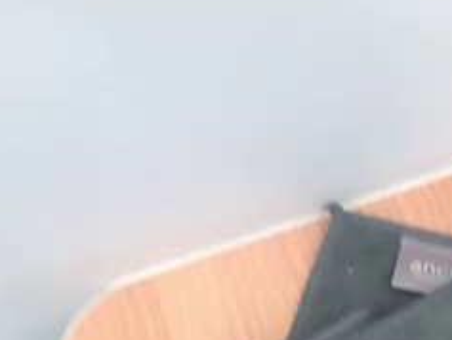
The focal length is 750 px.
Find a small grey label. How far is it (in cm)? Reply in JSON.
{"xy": [435, 268], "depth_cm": 35.6}
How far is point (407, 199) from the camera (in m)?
0.363
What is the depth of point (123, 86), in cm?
22.7
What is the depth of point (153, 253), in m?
0.327
